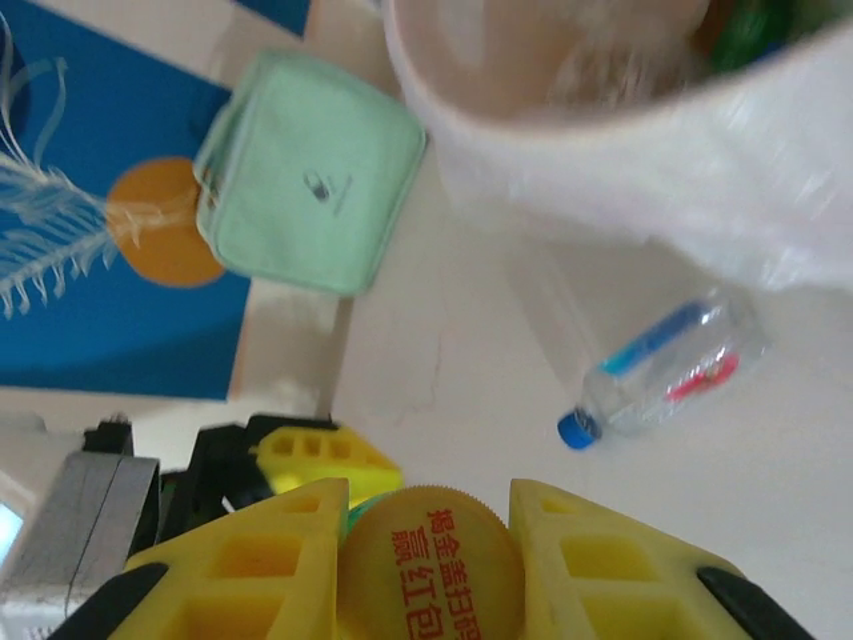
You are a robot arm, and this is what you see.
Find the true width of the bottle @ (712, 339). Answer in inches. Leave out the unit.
2.2
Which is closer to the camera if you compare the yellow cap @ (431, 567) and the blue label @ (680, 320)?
yellow cap
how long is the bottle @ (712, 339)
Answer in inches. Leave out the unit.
6.5
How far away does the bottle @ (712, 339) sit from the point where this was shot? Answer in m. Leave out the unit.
0.353
